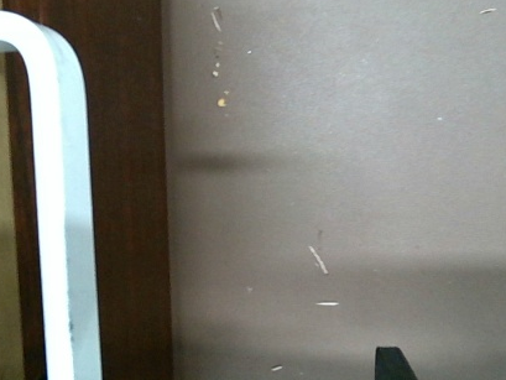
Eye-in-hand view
Query: Compute the displacement from the fingertips to the white bar at x=69, y=248 in the end-effector frame.
Result: Left 0.04 meters, up 0.05 meters and back 0.04 meters
